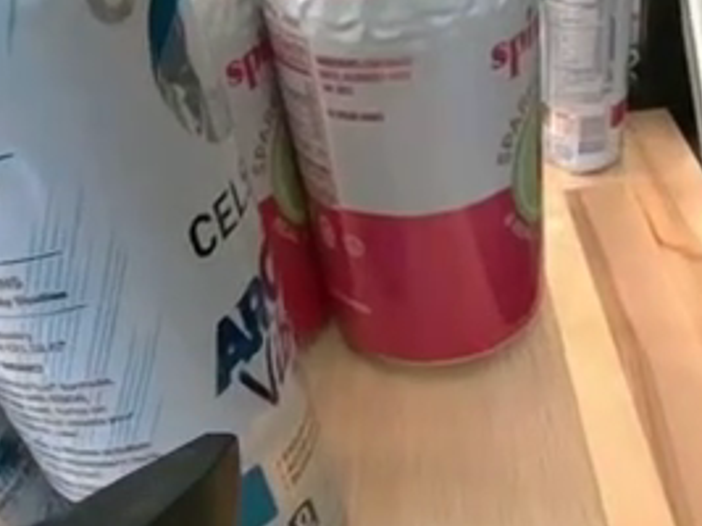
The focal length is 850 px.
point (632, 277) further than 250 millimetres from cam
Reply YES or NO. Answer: YES
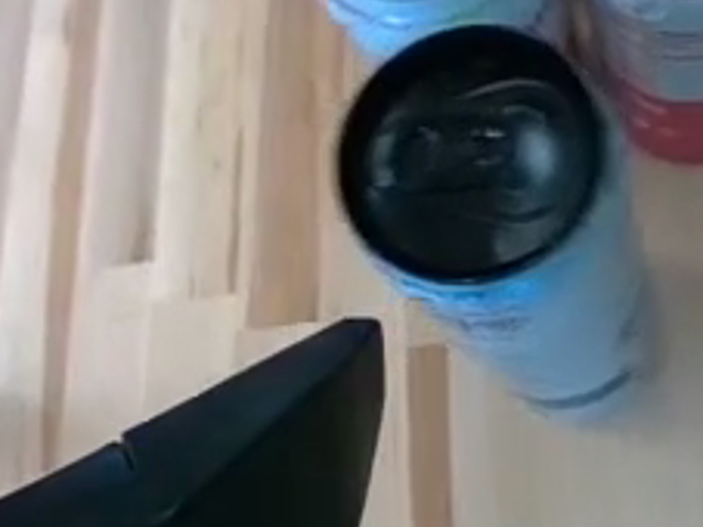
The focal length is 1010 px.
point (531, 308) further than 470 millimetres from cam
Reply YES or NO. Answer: NO
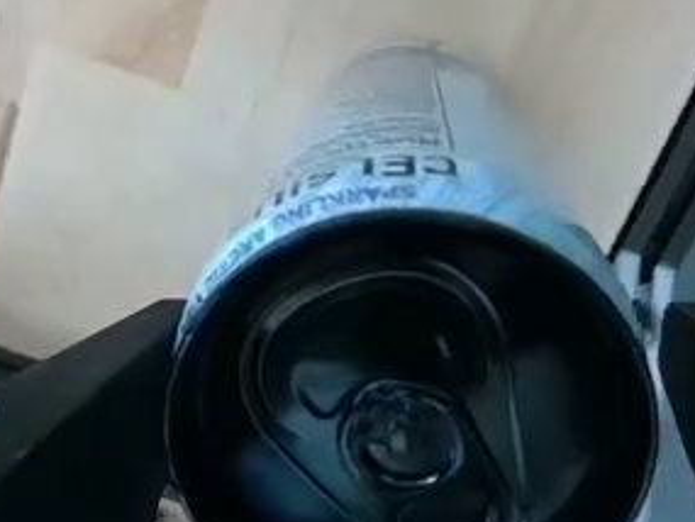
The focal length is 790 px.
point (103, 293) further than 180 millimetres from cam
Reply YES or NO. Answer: YES
